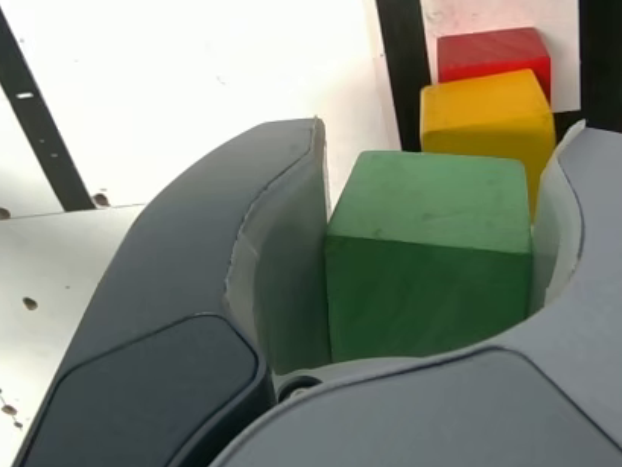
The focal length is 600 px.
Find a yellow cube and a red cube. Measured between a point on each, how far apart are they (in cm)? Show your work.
Yellow cube: pixel (498, 114), depth ≈ 18.7 cm
Red cube: pixel (501, 50), depth ≈ 22.5 cm
Difference in the image plane ≈ 3.1 cm
Depth difference = 22.5 − 18.7 = 3.8 cm
Straight-line distance = √(difference in the image plane² + depth difference²) = √(3.1² + 3.8²) = 4.9 cm
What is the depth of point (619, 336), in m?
0.063
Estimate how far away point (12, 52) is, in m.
0.284
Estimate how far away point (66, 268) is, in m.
0.351
